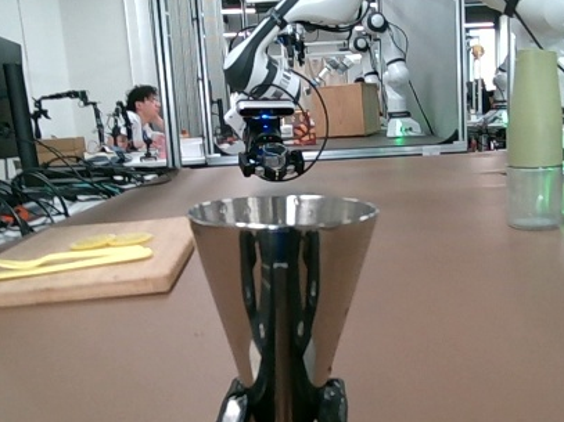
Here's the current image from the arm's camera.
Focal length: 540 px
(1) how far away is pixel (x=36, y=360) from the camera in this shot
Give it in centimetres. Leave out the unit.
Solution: 40.8
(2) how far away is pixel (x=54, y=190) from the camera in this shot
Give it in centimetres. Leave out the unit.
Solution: 124.6
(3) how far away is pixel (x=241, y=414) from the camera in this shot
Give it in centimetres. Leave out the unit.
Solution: 13.9
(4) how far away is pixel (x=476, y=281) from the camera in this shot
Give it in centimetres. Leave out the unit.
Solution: 50.3
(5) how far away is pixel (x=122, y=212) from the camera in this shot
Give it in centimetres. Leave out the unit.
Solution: 107.5
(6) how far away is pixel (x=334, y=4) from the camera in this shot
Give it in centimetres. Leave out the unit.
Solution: 104.2
